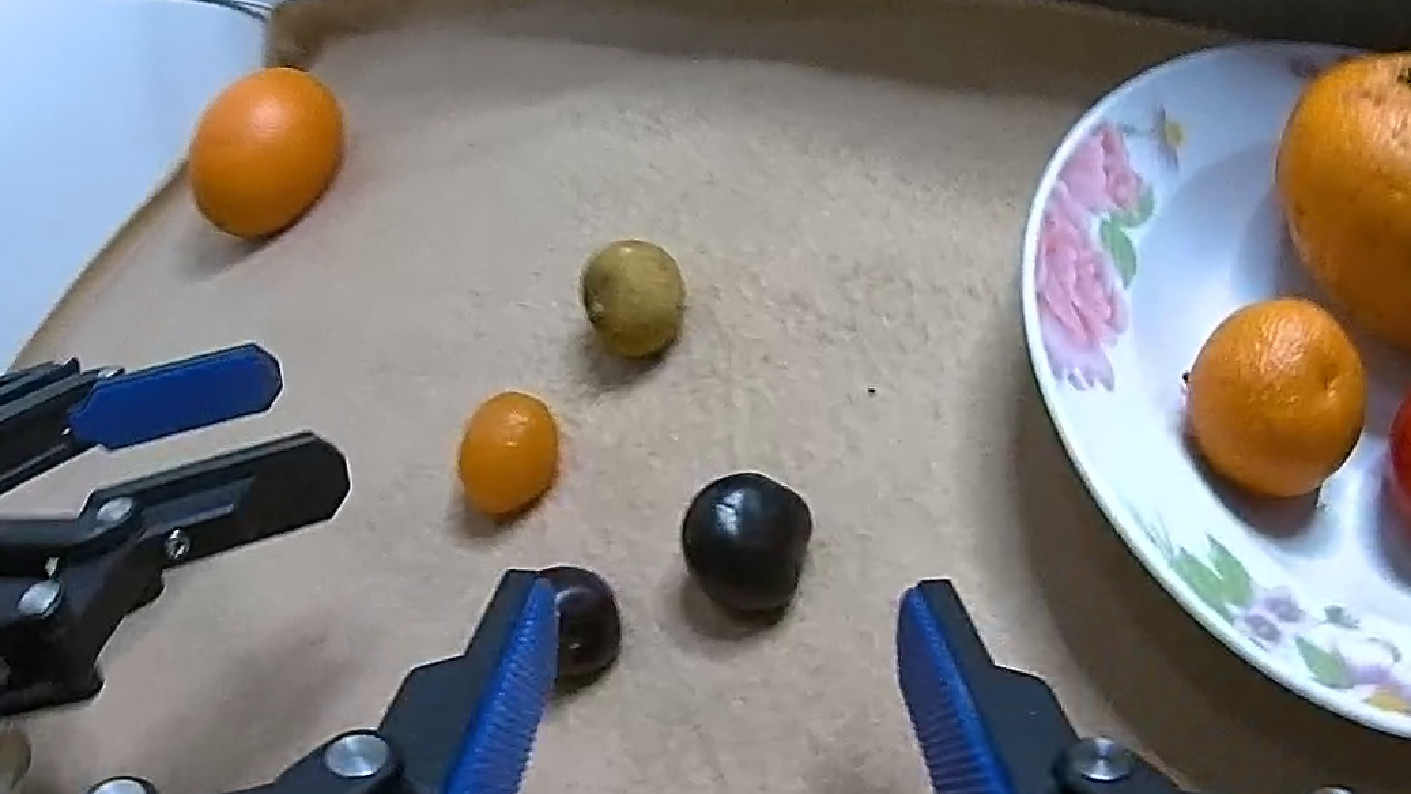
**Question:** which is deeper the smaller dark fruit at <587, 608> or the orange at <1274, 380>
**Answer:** The smaller dark fruit.

